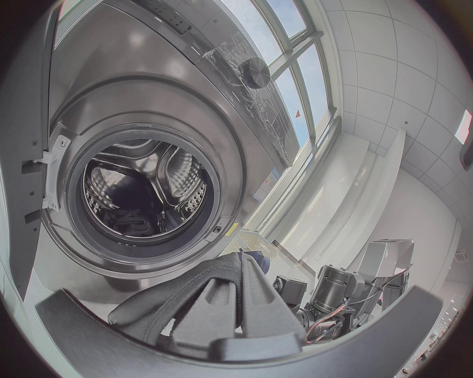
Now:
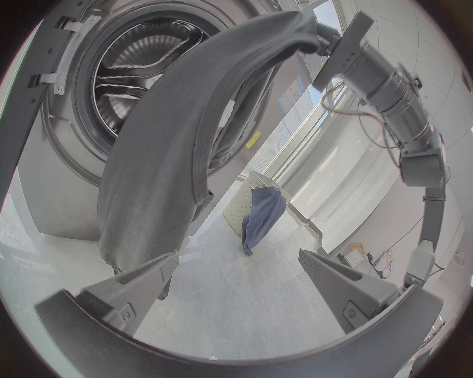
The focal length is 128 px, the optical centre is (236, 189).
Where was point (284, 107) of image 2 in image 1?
[260, 197]
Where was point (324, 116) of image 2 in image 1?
[309, 159]
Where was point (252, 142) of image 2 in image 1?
[230, 231]
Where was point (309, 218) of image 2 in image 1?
[301, 259]
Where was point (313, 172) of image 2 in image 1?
[301, 213]
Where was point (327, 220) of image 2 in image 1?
[319, 259]
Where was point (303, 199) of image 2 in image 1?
[293, 240]
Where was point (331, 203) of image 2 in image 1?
[322, 242]
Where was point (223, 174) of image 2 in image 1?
[206, 257]
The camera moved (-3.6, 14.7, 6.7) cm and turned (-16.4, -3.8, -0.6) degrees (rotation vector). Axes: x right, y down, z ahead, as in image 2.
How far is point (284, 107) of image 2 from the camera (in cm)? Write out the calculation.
Same point in image 1: (260, 197)
Lens distortion: too large to triangulate
Estimated depth ≈ 30.8 cm
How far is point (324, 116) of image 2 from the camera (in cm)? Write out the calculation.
Same point in image 1: (309, 159)
Lens distortion: too large to triangulate
Estimated depth ≈ 164.6 cm
